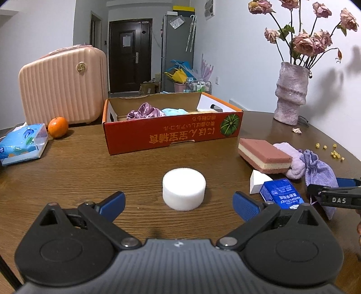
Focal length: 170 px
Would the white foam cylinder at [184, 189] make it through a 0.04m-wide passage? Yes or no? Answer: No.
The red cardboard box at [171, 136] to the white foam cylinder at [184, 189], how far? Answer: Approximately 0.167m.
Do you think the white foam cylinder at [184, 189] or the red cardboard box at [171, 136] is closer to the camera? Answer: the white foam cylinder
